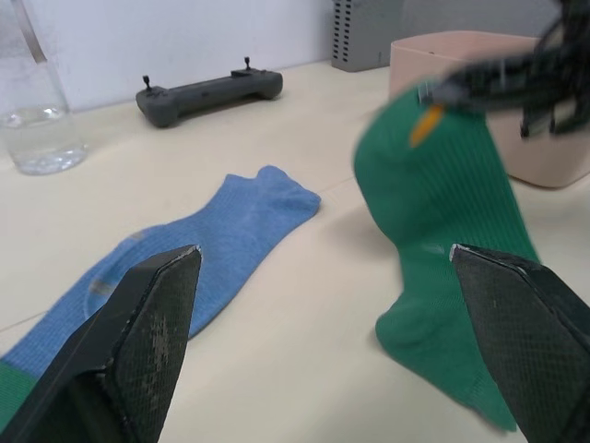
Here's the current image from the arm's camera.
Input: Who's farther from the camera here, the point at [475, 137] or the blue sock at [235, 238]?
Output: the blue sock at [235, 238]
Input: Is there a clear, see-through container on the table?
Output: Yes, a clear container stands on the table at the left.
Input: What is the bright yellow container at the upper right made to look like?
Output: That container is pale pink, not yellow.
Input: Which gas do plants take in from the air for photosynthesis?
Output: Carbon dioxide.
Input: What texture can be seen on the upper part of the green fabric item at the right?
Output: It has fine ribbed lines running along it.
